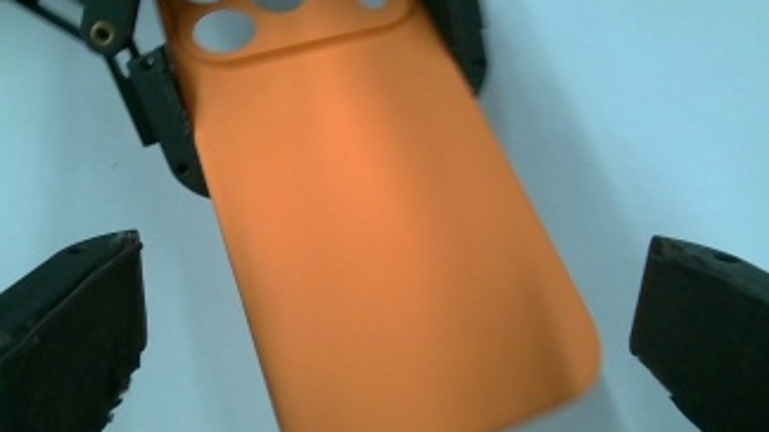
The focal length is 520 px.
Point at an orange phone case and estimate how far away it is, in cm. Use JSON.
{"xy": [426, 340], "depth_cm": 11.1}
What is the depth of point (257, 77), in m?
0.140
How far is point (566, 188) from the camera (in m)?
0.196
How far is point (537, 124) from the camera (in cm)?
20.9
